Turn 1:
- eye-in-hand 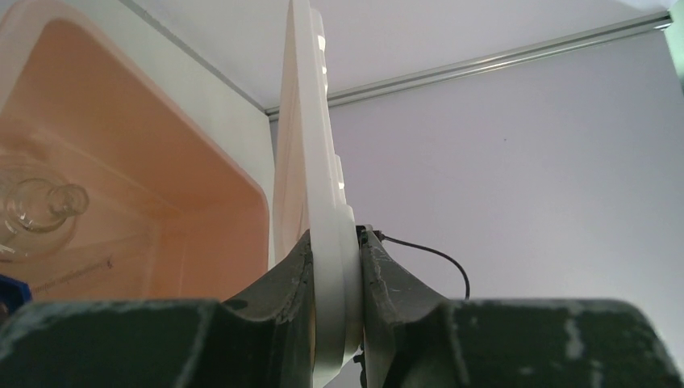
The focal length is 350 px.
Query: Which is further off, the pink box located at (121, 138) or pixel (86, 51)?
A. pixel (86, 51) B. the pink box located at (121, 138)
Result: B.
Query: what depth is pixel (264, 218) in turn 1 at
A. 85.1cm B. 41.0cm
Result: B.
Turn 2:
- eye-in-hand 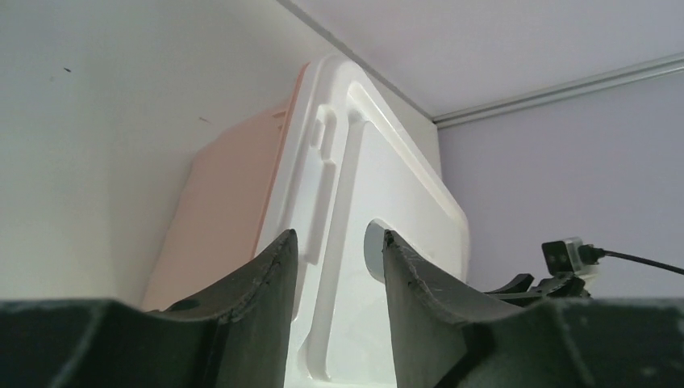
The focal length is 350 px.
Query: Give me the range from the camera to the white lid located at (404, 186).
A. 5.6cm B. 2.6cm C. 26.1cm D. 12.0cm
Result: C.
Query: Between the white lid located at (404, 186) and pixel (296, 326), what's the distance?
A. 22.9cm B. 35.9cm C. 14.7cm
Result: C.
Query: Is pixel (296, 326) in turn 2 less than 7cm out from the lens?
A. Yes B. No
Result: B.
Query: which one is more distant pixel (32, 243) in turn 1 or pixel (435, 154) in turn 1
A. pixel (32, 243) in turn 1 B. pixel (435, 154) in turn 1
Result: B.
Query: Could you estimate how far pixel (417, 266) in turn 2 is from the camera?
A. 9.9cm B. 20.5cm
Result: A.
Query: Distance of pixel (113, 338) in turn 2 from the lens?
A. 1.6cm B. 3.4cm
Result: B.
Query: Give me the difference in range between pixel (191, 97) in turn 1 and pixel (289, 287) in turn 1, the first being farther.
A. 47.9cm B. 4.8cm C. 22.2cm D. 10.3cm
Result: A.
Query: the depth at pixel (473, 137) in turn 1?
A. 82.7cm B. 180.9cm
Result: A.
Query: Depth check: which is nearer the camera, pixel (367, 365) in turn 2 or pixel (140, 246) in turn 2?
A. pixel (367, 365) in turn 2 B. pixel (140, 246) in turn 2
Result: A.
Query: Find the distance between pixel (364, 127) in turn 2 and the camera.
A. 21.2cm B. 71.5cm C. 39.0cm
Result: A.
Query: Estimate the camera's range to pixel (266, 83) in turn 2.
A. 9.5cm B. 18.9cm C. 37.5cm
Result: C.
